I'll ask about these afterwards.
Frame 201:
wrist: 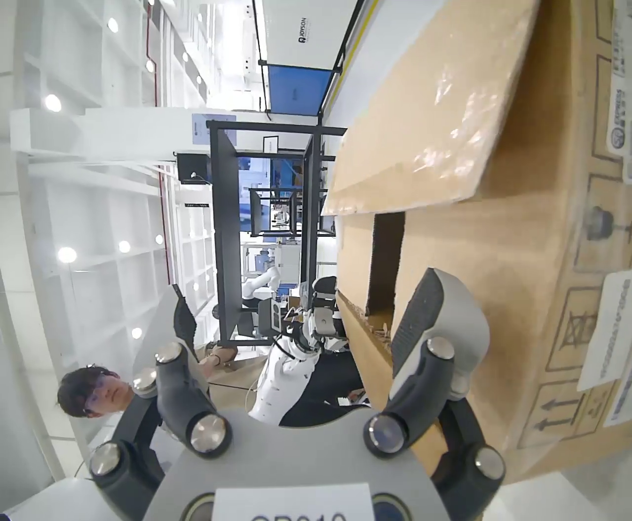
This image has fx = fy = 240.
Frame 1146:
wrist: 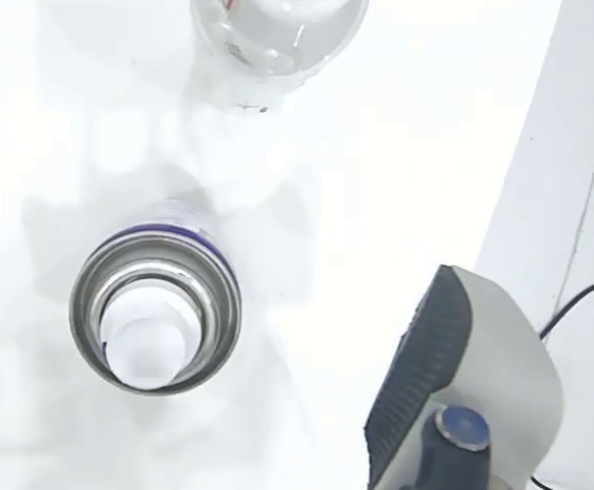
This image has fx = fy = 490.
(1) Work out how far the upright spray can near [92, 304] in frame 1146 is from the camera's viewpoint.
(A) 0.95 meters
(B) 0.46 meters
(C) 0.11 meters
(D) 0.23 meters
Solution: C
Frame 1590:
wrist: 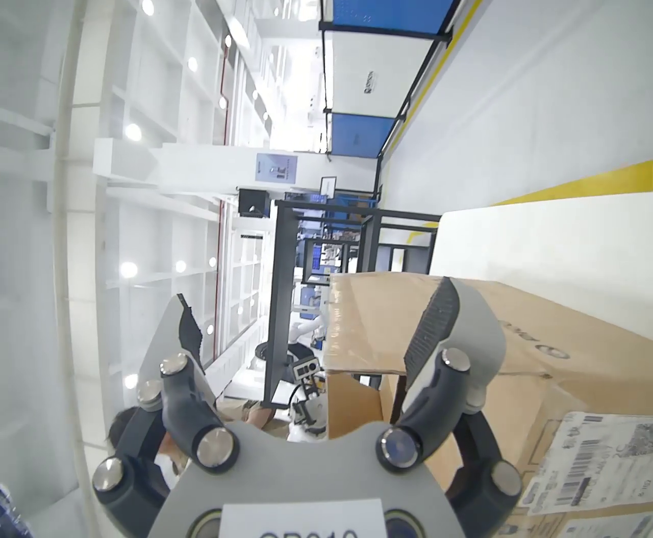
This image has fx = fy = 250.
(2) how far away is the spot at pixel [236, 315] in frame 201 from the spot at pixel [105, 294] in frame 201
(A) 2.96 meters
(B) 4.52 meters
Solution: B
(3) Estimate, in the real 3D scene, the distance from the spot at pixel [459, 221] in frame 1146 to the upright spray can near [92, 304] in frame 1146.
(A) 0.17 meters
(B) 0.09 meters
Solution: A
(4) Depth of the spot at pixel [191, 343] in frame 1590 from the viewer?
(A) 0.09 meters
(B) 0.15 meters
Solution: A
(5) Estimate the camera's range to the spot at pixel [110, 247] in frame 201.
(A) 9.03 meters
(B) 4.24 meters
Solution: B
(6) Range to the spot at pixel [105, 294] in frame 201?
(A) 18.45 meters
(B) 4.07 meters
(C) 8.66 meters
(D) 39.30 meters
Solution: B
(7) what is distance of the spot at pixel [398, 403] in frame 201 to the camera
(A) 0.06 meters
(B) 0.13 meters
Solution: A
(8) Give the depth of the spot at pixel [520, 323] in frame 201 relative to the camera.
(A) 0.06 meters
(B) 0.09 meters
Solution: B
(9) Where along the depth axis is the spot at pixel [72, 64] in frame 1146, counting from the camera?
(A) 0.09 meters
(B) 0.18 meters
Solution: B
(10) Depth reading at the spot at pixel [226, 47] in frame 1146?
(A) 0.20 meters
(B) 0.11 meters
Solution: B
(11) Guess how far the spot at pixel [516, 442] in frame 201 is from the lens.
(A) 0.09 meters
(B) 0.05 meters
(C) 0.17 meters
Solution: A
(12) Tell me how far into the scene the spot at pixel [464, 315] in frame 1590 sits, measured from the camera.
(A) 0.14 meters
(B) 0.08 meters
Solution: B
